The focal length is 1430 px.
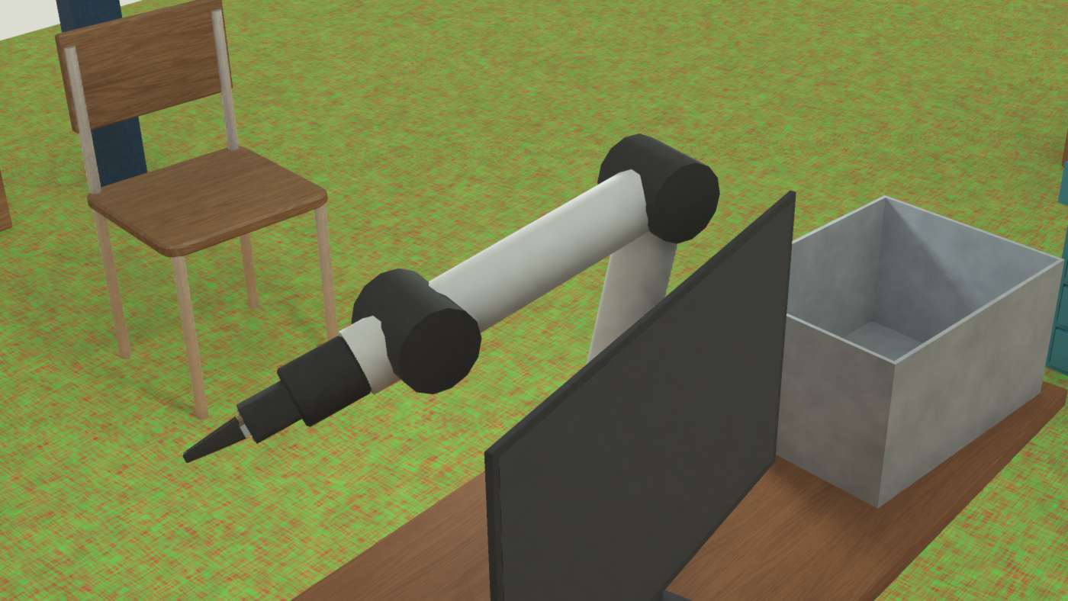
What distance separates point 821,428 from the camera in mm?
1883

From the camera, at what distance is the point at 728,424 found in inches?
63.29

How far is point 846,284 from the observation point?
7.163 feet

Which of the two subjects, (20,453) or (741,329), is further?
(20,453)

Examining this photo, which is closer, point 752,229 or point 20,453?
point 752,229

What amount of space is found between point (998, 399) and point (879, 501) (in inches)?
10.87

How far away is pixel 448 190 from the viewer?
4.478m

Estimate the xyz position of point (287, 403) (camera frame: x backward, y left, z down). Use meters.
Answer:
(-1.419, 0.245, 0.103)

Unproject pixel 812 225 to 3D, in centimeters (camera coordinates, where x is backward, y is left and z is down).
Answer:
(-421.4, -82.2, -22.2)

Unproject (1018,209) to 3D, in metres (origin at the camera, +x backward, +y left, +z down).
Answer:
(-4.284, -1.454, -0.274)

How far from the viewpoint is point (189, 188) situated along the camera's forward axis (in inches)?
134.27

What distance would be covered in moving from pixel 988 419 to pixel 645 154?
0.721m

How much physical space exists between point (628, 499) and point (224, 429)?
40.8cm

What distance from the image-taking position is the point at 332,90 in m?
5.273

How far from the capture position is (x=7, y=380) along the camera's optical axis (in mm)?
3532

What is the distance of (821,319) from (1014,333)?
308 millimetres

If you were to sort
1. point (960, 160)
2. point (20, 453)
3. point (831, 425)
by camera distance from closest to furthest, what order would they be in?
point (831, 425) < point (20, 453) < point (960, 160)

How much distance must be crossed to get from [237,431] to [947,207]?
3.297 m

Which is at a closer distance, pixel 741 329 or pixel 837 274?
pixel 741 329

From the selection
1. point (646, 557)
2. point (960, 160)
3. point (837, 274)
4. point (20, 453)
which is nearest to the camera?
point (646, 557)

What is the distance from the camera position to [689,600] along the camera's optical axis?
169.3cm

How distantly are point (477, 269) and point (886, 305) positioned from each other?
973 mm

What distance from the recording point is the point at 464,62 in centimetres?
551.7
